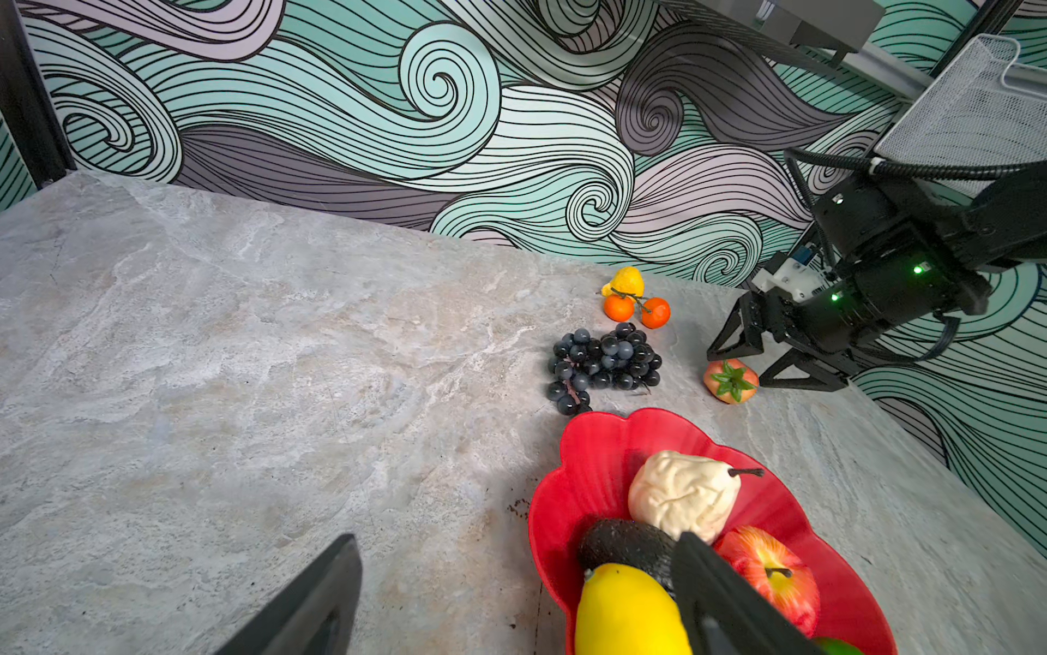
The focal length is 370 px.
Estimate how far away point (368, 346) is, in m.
0.371
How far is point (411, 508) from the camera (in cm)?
26.9
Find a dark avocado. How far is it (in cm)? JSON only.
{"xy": [634, 544], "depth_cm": 24.2}
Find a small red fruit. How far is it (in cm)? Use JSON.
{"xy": [732, 380], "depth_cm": 46.1}
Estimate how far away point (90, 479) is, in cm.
22.7
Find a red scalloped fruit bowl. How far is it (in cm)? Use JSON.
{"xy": [608, 444], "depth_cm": 31.9}
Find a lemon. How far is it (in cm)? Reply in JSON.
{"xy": [630, 621], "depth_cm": 17.9}
